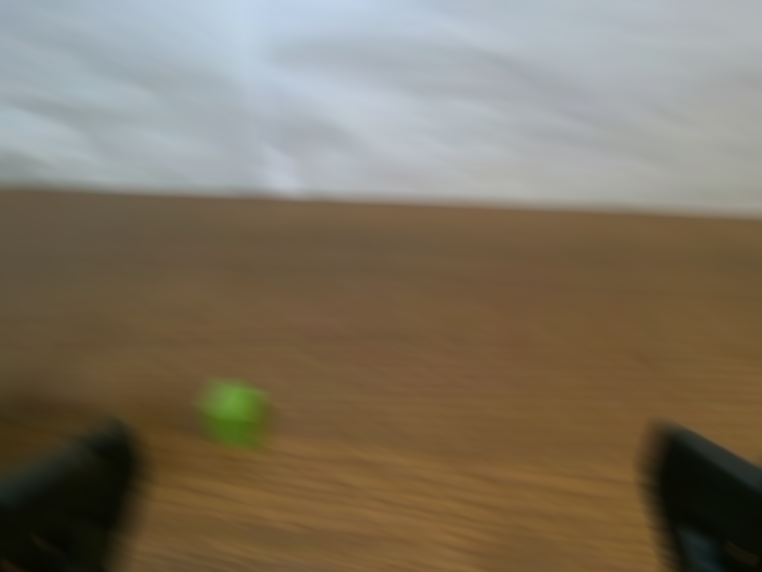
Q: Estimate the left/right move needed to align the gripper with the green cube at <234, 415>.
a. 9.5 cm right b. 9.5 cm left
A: b
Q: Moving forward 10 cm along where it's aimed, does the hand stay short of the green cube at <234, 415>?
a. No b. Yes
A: b
